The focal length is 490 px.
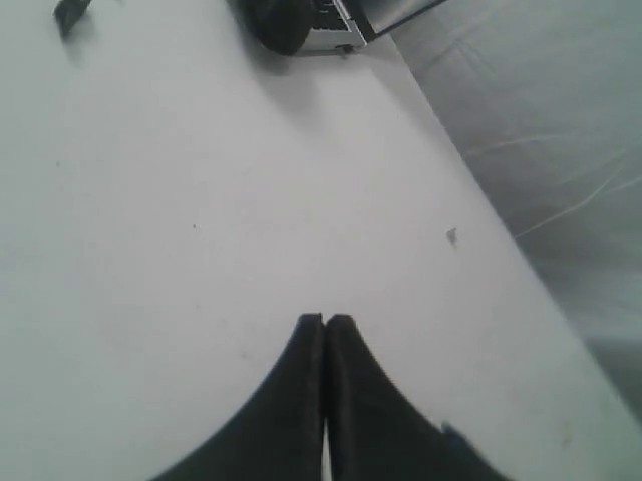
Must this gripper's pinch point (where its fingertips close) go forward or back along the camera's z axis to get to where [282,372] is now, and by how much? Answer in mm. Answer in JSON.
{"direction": "back", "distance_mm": 31}

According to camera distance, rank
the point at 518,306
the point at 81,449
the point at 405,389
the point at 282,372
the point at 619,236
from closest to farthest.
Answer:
the point at 282,372, the point at 81,449, the point at 405,389, the point at 518,306, the point at 619,236

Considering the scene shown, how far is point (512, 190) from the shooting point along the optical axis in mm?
772

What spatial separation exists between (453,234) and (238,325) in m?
0.356

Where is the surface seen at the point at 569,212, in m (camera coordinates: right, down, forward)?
(0.371, -0.008, 0.739)

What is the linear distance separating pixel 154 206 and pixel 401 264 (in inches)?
9.58

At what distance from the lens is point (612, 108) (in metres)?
0.673

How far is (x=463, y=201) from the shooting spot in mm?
644

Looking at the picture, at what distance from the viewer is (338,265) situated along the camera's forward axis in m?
0.369

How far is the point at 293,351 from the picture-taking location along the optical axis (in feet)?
0.316

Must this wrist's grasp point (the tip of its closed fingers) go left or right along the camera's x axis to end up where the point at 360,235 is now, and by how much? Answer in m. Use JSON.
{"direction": "right", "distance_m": 0.033}

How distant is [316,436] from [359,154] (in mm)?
422

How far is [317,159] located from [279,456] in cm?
36.2

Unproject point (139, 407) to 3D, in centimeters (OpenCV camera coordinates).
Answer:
(-7.7, 8.1, 21.3)

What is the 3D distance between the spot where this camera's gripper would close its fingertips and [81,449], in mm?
130

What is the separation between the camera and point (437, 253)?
510 mm

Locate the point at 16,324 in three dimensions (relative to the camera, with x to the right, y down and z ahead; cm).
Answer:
(-11.8, 4.1, 19.5)

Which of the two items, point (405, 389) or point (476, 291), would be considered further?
point (476, 291)

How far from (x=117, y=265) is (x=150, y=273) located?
0.017 meters

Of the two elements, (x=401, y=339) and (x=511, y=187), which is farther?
(x=511, y=187)

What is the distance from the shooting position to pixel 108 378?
210mm

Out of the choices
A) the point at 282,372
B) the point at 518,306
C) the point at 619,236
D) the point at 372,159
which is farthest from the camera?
the point at 619,236

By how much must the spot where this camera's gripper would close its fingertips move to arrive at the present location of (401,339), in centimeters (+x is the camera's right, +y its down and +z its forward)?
(6.2, 6.2, 26.6)

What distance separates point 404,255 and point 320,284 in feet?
0.448

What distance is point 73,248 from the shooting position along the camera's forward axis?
225 mm

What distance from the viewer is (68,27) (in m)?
0.270

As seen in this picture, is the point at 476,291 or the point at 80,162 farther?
the point at 476,291
